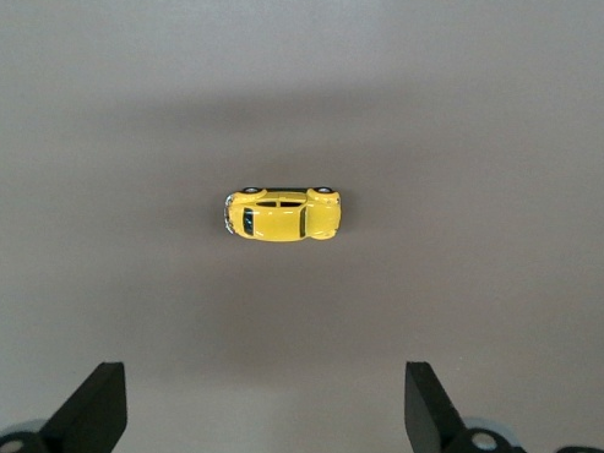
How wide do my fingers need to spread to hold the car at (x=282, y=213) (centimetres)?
4.9
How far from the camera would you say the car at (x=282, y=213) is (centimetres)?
42.2
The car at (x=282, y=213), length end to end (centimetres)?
10.8
